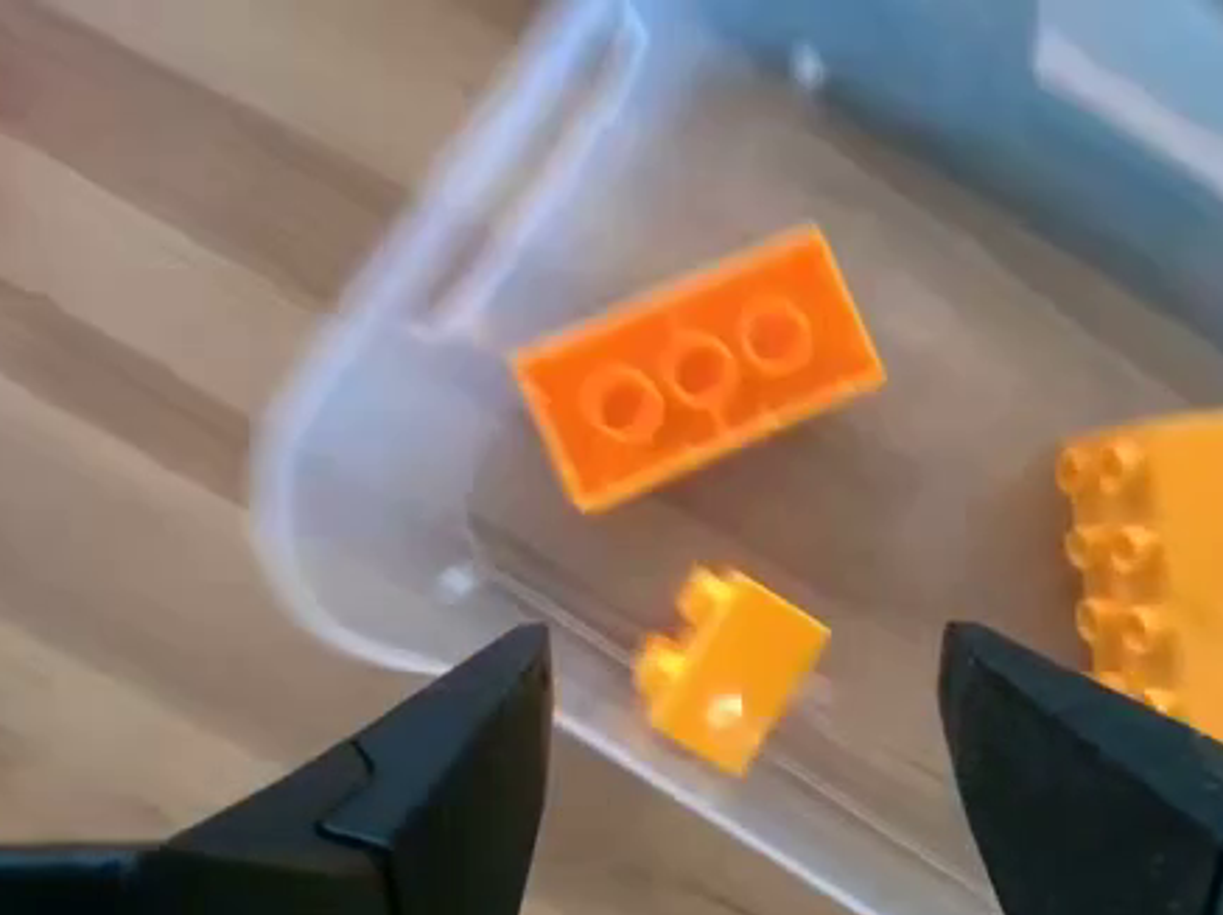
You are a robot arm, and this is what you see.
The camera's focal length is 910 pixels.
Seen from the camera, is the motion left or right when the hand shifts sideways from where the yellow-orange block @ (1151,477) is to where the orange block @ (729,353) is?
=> left
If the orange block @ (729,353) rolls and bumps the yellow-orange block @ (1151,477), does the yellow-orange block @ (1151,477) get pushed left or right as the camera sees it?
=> right
